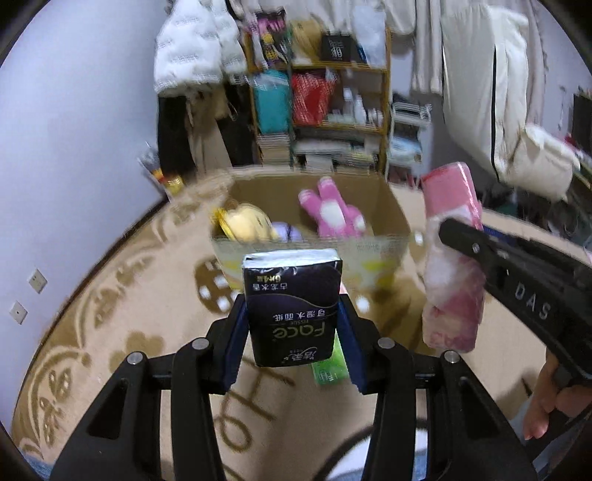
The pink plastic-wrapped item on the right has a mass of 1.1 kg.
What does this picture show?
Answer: A black two-fingered gripper holds a dark package above a patterned surface in a cluttered room, with an open box of soft toys behind it and a second black device at the right.
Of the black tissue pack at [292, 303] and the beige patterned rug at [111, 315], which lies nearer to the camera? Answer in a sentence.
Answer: Of the black tissue pack at [292, 303] and the beige patterned rug at [111, 315], the shallower in depth is the black tissue pack.
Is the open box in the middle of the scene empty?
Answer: No, there are soft toys in it.
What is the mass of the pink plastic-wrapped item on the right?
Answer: 1.1 kg
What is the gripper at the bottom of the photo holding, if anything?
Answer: It is holding a dark package with white printing on it.
